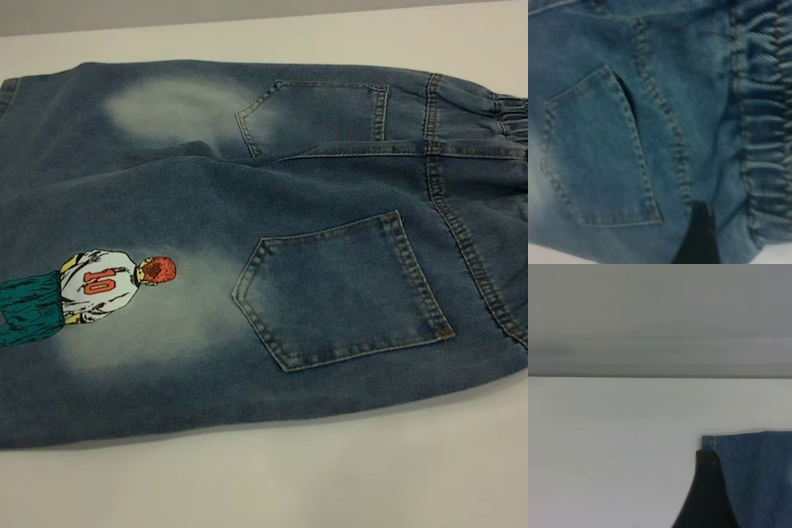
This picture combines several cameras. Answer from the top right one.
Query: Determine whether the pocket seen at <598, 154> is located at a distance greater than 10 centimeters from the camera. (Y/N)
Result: Y.
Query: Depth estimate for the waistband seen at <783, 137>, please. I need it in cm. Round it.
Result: 14 centimeters.
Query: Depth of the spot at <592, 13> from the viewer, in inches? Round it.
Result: 9 inches.
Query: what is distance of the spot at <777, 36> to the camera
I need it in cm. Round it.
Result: 14 centimeters.
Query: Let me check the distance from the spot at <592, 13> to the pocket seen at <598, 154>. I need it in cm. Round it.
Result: 10 centimeters.
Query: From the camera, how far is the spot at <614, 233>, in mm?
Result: 269 millimeters.
